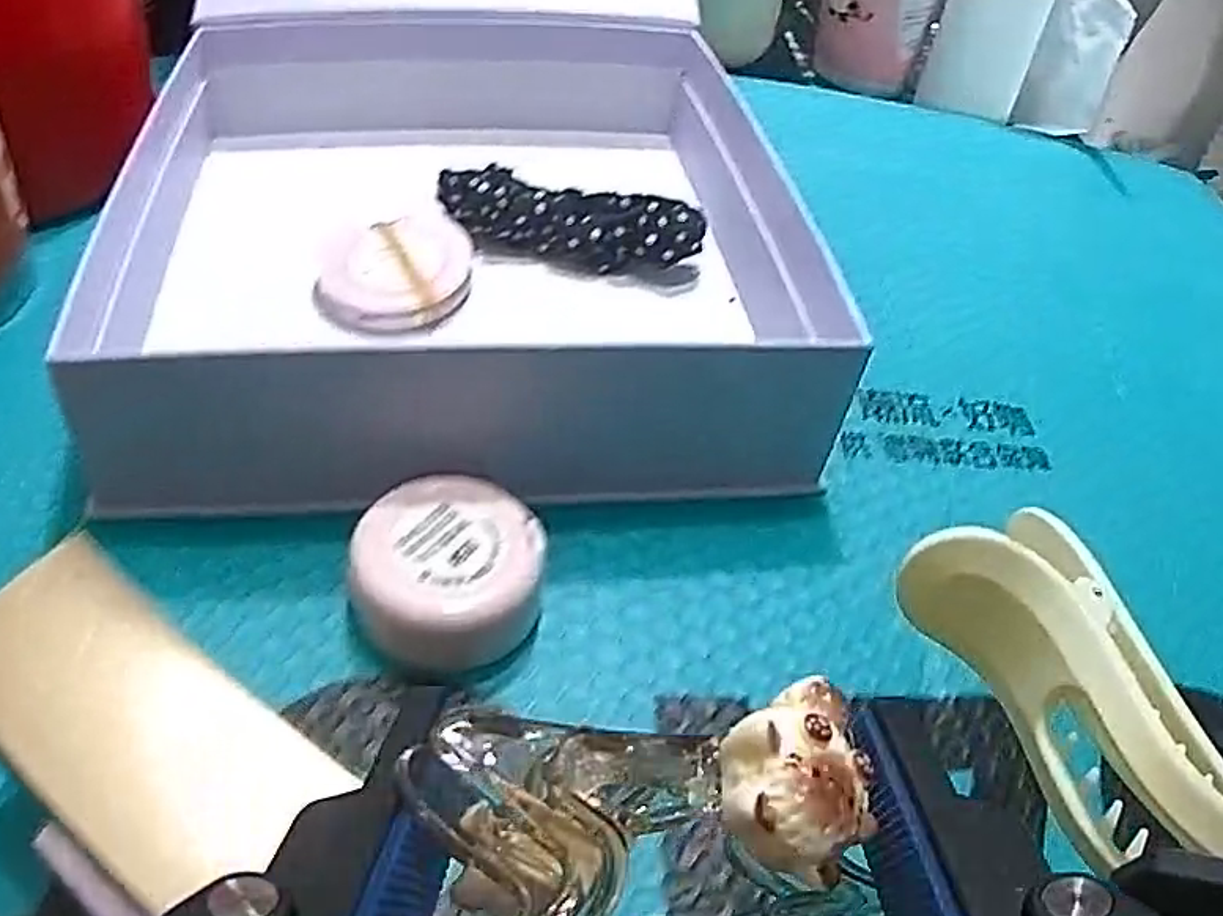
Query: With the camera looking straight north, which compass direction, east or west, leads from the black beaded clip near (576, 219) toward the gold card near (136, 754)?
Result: West
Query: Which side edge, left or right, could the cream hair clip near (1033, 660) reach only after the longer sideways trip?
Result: Left
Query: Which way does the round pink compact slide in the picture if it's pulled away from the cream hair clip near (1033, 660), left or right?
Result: Left
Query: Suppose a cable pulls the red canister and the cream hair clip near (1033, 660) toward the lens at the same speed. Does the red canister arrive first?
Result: No
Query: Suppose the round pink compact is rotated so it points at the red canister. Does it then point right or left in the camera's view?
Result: Left
